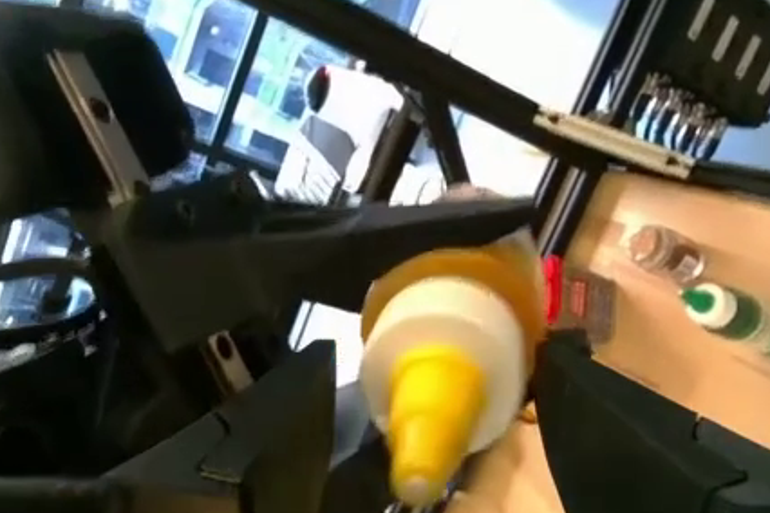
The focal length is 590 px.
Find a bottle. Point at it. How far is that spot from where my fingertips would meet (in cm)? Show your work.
Where the fingertips would meet: at (433, 366), depth ≈ 11.0 cm
Bottle: at (741, 318), depth ≈ 38.6 cm
Forward = object depth − fingertip depth = 38.6 − 11.0 = 27.6 cm
Right of the fingertips ≈ 23.1 cm
Down from the fingertips ≈ 1.7 cm
Total distance = √(forward² + right² + down²) = √(27.6² + 23.1² + 1.7²) = 36.0 cm
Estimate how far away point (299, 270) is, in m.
0.119
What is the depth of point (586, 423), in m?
0.084
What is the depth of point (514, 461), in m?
0.630
